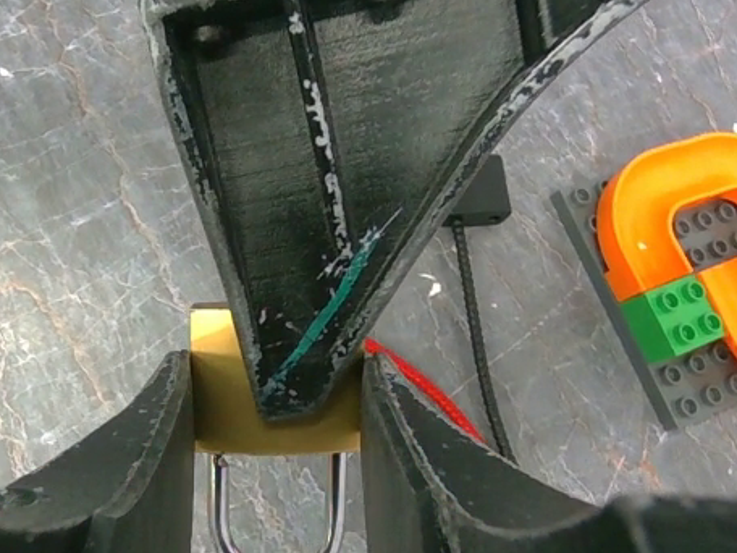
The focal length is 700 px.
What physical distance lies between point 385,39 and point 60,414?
217 mm

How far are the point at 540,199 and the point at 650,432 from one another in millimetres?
124

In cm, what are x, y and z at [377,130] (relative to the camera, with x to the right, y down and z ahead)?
(0.1, -2.4, 11.5)

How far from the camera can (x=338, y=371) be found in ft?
0.43

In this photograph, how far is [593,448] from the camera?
333 millimetres

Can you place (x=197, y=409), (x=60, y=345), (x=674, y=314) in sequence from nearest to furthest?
(x=197, y=409) < (x=60, y=345) < (x=674, y=314)

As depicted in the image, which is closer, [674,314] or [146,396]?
[146,396]

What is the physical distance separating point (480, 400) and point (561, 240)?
0.319ft

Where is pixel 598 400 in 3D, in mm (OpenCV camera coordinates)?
(107, 59, 342)

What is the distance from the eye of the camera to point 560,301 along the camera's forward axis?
1.160 ft

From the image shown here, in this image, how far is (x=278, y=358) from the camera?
12.9 centimetres

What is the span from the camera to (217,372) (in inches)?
5.46

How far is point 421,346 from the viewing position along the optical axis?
32.2 cm

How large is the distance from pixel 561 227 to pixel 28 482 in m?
0.33

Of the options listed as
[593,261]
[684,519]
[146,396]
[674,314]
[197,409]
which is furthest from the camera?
[593,261]

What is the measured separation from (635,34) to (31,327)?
1.219 feet

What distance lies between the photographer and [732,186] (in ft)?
1.24

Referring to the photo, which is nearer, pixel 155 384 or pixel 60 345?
pixel 155 384

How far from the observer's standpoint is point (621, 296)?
34.8 cm

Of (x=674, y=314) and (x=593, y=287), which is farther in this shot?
(x=593, y=287)

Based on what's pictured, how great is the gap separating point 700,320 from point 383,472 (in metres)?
0.28

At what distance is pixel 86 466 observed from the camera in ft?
0.27

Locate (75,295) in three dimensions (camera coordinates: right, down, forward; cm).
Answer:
(-12.3, 0.8, 28.0)
